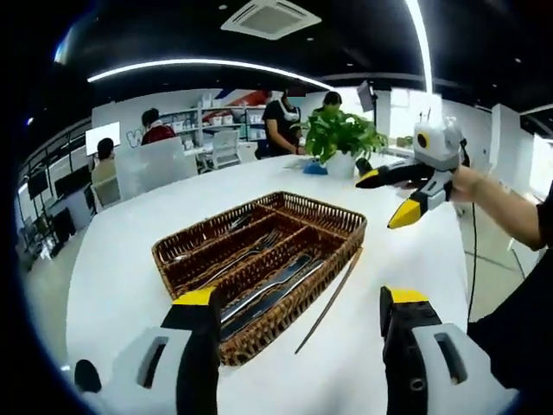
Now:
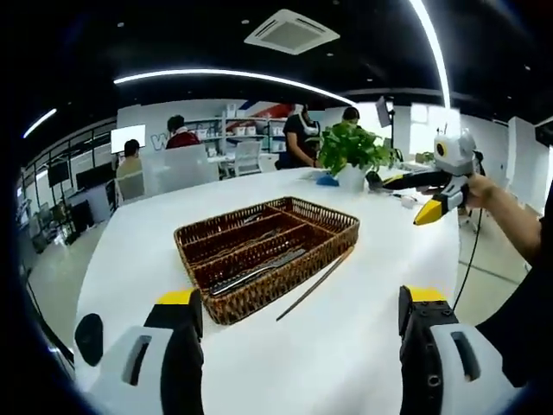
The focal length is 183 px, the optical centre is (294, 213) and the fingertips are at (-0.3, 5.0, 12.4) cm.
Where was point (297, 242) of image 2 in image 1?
[299, 248]
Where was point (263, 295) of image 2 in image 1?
[275, 326]
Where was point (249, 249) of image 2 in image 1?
[247, 266]
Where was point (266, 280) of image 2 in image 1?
[279, 312]
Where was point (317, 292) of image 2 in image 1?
[334, 310]
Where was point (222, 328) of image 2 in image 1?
[232, 370]
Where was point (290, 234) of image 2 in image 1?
[291, 241]
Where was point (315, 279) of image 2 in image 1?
[330, 294]
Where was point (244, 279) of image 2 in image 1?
[246, 305]
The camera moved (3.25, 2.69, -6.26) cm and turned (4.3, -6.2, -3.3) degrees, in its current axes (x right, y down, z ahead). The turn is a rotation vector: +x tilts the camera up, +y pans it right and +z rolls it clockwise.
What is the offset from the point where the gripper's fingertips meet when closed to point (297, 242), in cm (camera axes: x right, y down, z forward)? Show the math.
Match in image 1: (299, 248)
Lens distortion: small
Corrected for the turn = (299, 248) rotated by (-4.3, 6.2, 3.3) degrees = (317, 264)
Parallax in y = 264 - 242 = 22 px
Pixels from centre = 264 - 213 = 51 px
Depth = (focal length * move down - pixels from centre * move ahead) / parallax = (183 * 2.69 - 51 * (-6.26)) / 22 = (492.27 - (-319.26)) / 22 = 811.53 / 22 = 36.9 cm
Right of the camera ~ 0.7 cm
Down from the camera ~ 6.0 cm
From the fingertips = (right, down, depth) - fingertips = (0.7, 6.0, 36.9) - (-0.3, 5.0, 12.4) = (1.0, 1.0, 24.5) cm
Would the fingertips close on that exact spot? no
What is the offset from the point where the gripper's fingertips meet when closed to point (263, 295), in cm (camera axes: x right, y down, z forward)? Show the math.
Match in image 1: (275, 326)
Lens distortion: too large to triangulate
Depth ~ 22.9 cm
Right of the camera ~ -4.2 cm
Down from the camera ~ 11.2 cm
From the fingertips = (right, down, depth) - fingertips = (-4.2, 11.2, 22.9) - (-0.3, 5.0, 12.4) = (-3.9, 6.2, 10.5) cm
Would the fingertips close on that exact spot? no
